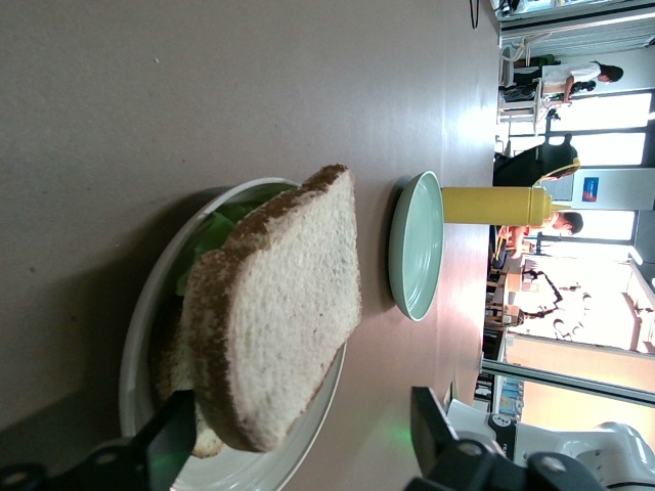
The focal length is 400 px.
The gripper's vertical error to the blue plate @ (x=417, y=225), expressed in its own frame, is 6 centimeters up.
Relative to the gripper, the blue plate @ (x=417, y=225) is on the right.
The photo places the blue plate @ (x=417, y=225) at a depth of 57 centimeters.
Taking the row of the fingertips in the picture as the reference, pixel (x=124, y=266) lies above it.
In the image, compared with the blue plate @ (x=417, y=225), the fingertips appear lower.
